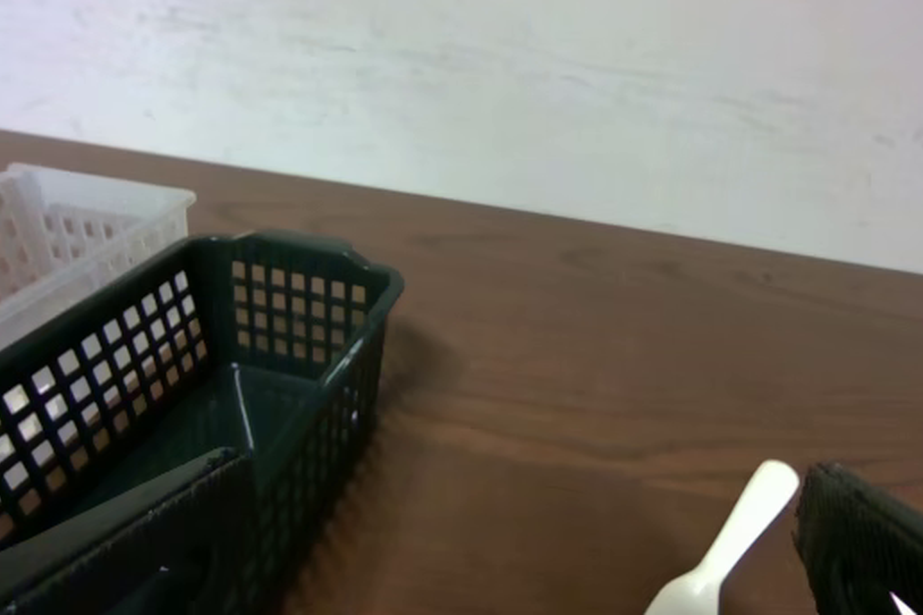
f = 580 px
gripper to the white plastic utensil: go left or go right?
right
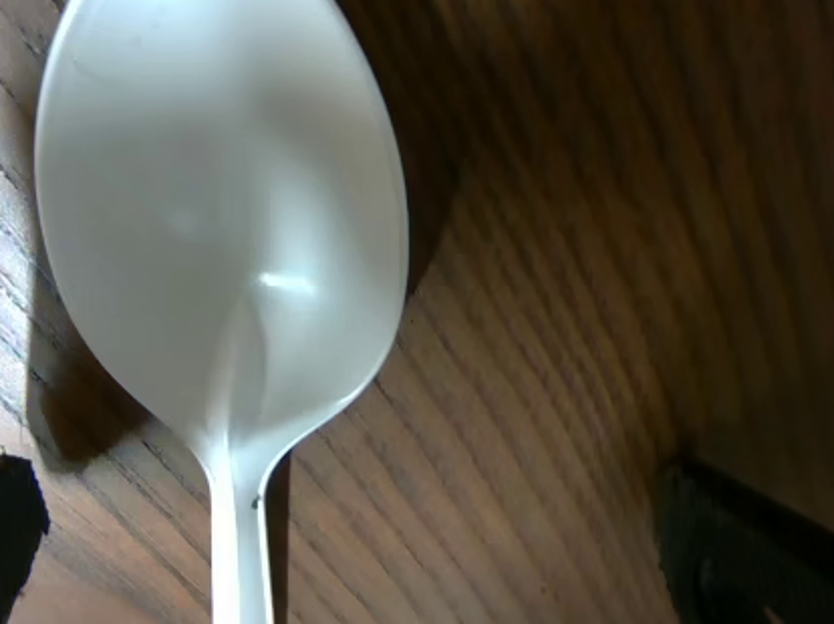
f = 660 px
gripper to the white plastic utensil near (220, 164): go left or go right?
left
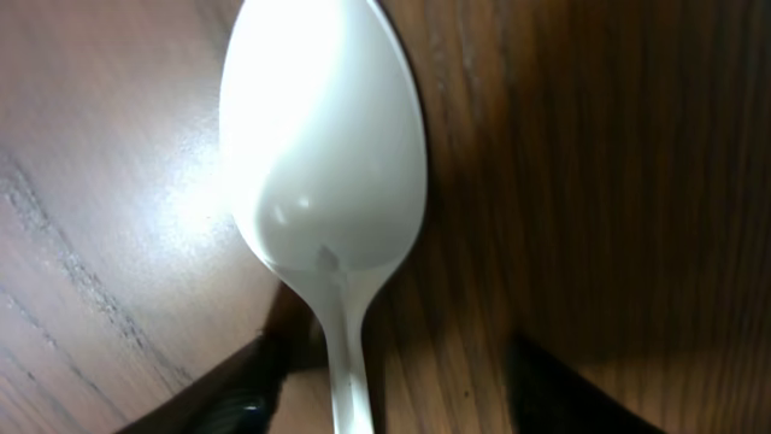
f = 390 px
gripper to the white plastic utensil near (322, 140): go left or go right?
left
